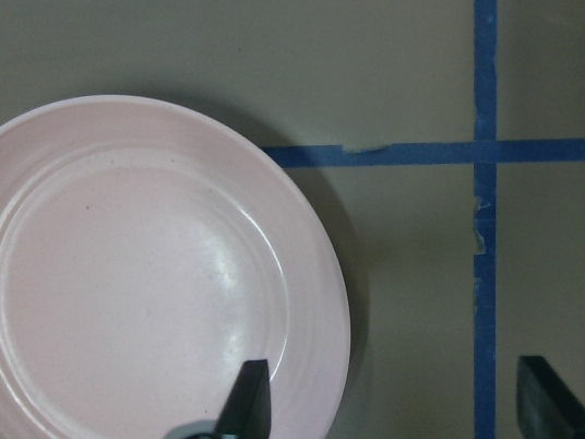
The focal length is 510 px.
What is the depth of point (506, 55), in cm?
22.2
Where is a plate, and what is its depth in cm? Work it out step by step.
Position in the image: (166, 259)
Endpoints: (174, 105), (174, 435)
Apparent size = 435 - 105 = 330 px
Actual size ≈ 16.0 cm
Depth = focal length · actual size / apparent size = 510 · 16.0 / 330 = 24.7 cm
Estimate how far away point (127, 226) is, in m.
0.239
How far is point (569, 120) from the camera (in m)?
0.223
